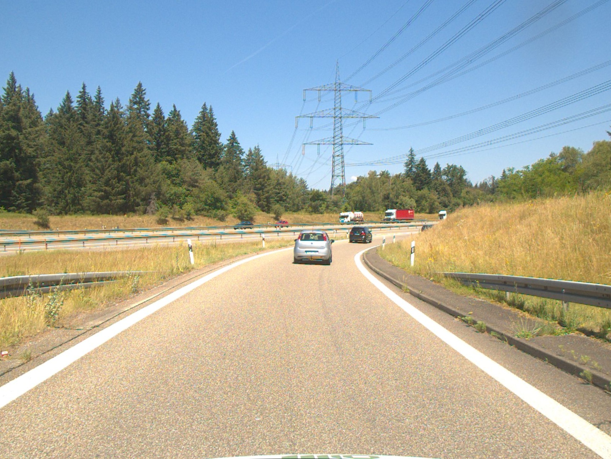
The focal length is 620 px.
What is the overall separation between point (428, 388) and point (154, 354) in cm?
339

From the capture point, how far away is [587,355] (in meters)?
7.07

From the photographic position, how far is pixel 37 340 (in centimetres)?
812

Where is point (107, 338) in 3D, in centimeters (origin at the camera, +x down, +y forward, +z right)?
(144, 851, -274)

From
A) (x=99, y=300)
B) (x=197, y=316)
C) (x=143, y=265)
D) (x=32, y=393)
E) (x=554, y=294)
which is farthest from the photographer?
(x=143, y=265)

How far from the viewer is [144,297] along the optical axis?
45.1 feet

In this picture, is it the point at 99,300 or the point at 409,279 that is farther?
the point at 409,279

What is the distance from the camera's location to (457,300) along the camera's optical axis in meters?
13.1

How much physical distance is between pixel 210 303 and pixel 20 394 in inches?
280

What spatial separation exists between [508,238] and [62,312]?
16.6 metres

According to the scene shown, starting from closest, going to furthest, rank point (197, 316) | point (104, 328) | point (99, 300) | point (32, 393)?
point (32, 393) < point (104, 328) < point (197, 316) < point (99, 300)

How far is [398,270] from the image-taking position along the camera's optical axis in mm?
22382

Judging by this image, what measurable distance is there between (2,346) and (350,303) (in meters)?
7.63

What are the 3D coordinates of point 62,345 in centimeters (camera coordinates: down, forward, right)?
(143, 794, -313)

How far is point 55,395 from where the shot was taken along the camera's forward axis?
563cm

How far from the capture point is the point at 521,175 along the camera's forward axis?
56213mm

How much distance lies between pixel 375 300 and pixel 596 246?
5.64 meters

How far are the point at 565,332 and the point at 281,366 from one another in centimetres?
437

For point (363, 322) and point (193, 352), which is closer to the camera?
point (193, 352)

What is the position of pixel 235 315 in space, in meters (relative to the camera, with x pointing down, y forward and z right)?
(1.48, 11.09, -1.26)

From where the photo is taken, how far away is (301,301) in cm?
1340

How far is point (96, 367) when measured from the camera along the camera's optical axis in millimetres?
6826

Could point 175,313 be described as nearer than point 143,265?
Yes
